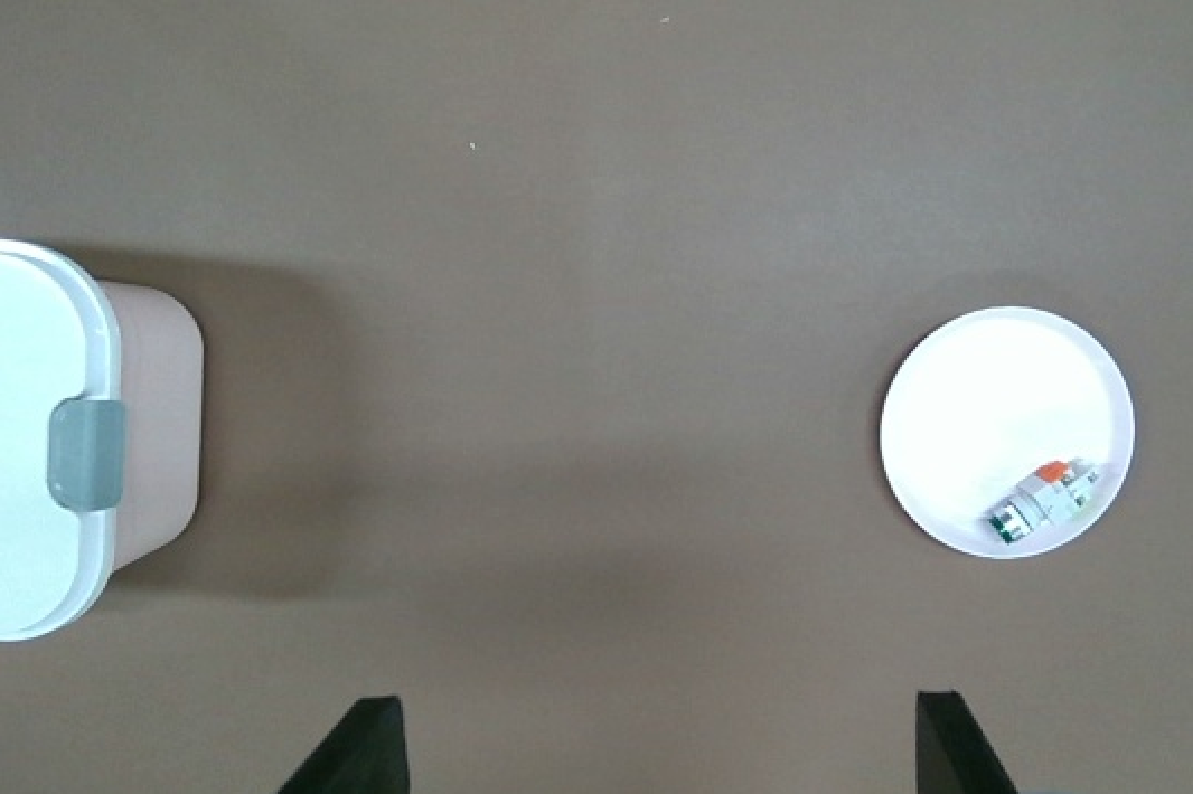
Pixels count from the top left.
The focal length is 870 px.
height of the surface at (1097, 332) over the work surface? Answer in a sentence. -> Its height is 0.000 m.
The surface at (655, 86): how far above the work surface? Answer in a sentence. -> It's 0.000 m up.
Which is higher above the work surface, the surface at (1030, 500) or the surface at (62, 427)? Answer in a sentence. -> It's the surface at (62, 427).
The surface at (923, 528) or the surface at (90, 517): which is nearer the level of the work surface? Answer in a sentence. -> It's the surface at (923, 528).
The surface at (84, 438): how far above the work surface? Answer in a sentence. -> It's 0.162 m up.
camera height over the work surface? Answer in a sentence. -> It's 0.645 m up.
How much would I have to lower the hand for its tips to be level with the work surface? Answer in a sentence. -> The drop is 0.487 m.
